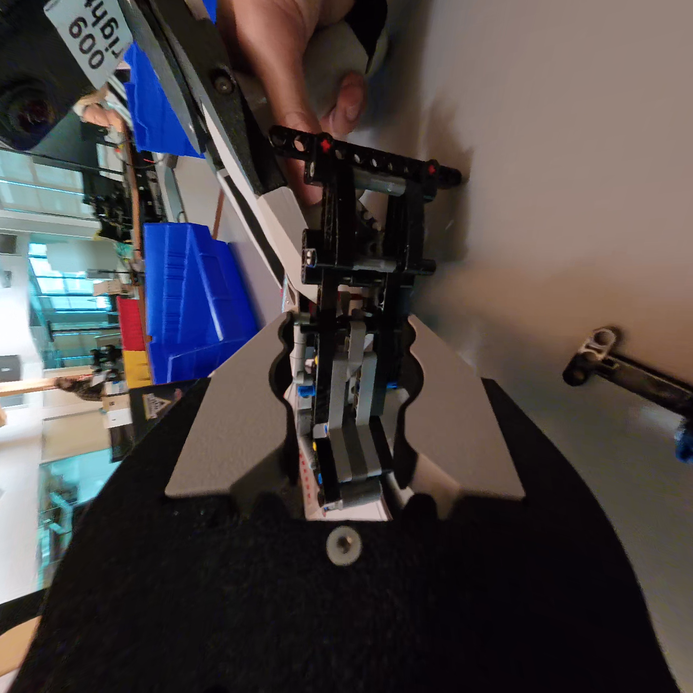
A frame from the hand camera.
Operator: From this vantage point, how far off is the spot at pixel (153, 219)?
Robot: 278.5 cm.
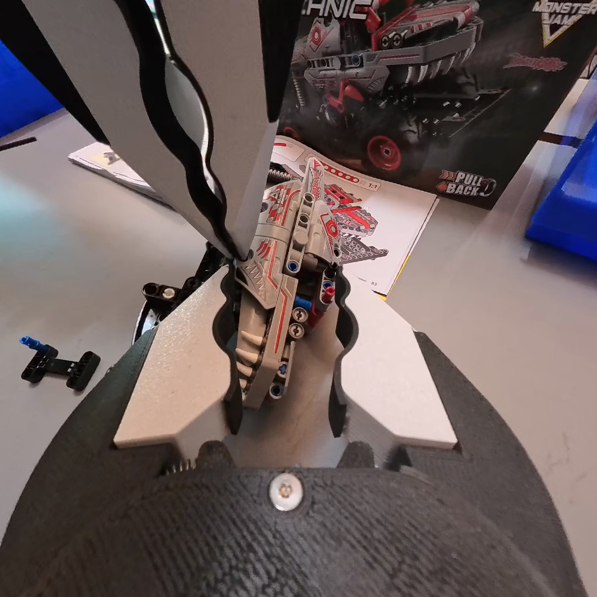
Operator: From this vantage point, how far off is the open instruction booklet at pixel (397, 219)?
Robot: 24.5 cm.
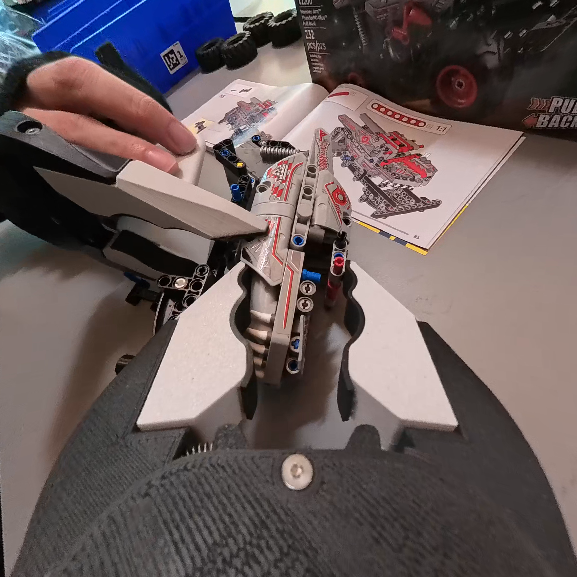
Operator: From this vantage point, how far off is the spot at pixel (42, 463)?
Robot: 18.9 cm.
